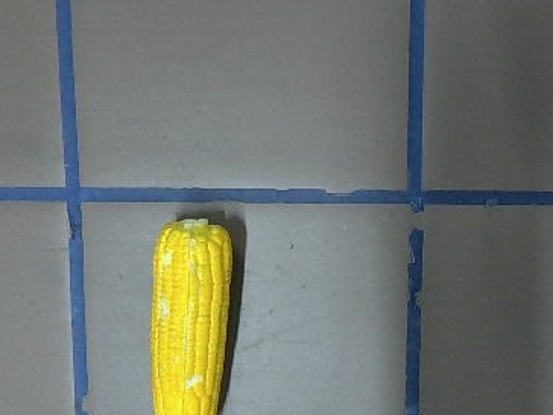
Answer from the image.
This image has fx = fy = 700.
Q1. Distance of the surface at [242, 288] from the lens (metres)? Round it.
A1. Roughly 0.50 metres from the viewpoint.

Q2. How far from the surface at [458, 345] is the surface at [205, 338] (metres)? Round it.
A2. Close to 0.18 metres.

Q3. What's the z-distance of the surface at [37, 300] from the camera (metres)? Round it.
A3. 0.52 metres, roughly.

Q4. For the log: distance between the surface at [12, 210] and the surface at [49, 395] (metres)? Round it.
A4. ~0.14 metres

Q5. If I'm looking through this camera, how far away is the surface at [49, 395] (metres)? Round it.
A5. 0.53 metres or so.

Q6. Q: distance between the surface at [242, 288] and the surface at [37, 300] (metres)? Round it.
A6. Close to 0.15 metres.

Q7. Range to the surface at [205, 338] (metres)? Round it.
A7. That's 0.47 metres.

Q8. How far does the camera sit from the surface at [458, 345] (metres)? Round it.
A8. Around 0.49 metres.

